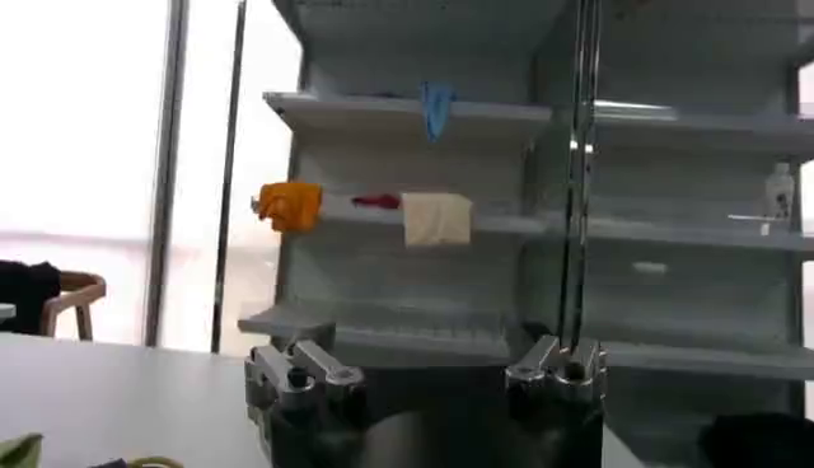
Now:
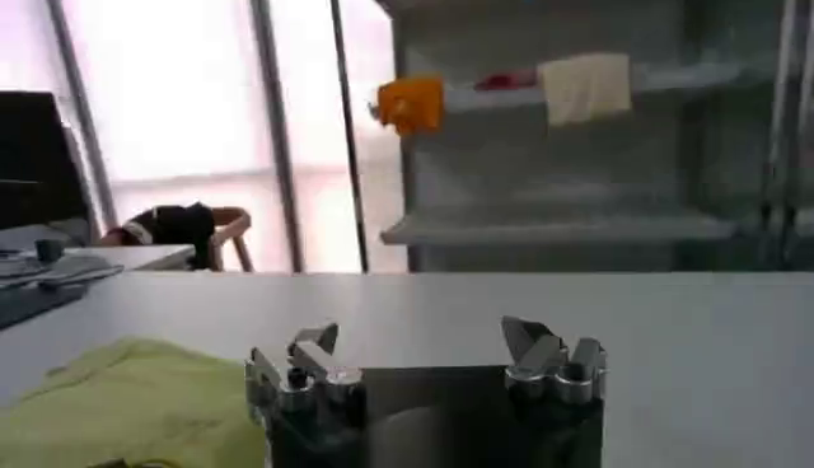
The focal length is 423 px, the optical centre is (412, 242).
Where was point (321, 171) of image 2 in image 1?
[199, 250]
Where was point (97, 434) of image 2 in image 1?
out of view
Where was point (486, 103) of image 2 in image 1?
[355, 216]
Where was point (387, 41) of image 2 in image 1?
[285, 149]
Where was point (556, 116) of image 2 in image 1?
[412, 238]
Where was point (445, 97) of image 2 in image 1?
[322, 204]
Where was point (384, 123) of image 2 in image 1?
[262, 218]
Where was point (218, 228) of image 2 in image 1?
[62, 293]
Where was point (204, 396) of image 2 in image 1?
out of view
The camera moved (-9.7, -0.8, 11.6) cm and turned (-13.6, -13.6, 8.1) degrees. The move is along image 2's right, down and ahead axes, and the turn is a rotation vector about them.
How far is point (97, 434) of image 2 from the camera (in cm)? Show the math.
Match in image 1: out of view, so can't triangulate
Depth by eye: about 34.3 cm
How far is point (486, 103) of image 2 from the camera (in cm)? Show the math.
Match in image 1: (355, 216)
Lens distortion: small
Without the rotation = (355, 216) rotated by (13.6, 13.6, -8.1) degrees = (445, 113)
Shift in x = 445 - 486 = -41 px
Pixels from centre = 445 - 412 = 33 px
Depth = (focal length * move right - pixels from centre * move ahead) / shift = (423 * (-9.7) - 33 * 11.6) / (-41) = (-4103.1 - 382.8) / (-41) = -4485.9 / (-41) = 109.4 cm
